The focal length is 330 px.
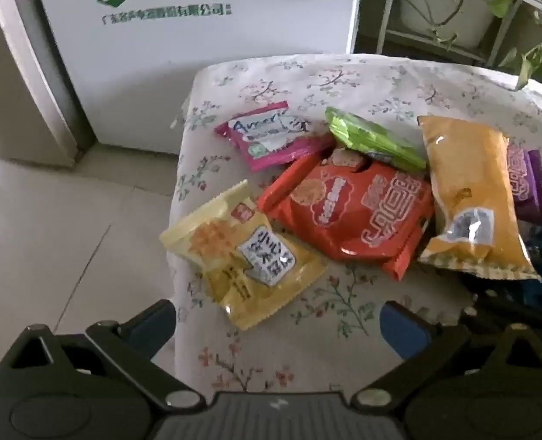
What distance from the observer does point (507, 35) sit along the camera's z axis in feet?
1.373

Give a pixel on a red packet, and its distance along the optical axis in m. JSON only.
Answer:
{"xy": [347, 213], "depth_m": 0.187}

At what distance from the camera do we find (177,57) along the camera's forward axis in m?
0.423

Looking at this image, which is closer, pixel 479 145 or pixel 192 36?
pixel 479 145

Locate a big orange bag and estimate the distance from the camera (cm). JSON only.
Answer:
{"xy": [469, 195], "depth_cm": 15.9}

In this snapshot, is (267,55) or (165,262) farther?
(165,262)

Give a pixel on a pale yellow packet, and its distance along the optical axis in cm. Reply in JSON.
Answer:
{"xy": [243, 256], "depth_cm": 18.4}

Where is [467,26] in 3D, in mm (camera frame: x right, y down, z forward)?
(393, -394, 479)

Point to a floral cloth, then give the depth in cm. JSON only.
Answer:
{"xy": [325, 78], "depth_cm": 33.5}

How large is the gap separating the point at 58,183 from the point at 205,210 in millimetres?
615

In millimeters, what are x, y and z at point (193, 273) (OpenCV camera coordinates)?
(-48, 33, 194)

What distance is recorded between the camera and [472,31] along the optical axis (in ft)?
1.587

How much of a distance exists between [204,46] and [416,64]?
0.293 metres

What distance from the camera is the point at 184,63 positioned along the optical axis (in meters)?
0.432

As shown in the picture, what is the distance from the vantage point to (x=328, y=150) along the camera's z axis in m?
0.230

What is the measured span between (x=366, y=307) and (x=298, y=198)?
7.7 centimetres

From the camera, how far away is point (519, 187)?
0.190 metres

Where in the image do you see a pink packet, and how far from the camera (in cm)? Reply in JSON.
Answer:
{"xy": [273, 139], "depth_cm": 23.0}

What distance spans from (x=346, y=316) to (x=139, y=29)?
0.464m

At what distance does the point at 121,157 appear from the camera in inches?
25.81

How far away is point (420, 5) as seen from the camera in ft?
1.603

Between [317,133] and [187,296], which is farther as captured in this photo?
[317,133]

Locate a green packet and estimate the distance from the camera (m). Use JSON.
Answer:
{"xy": [373, 139], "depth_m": 0.199}
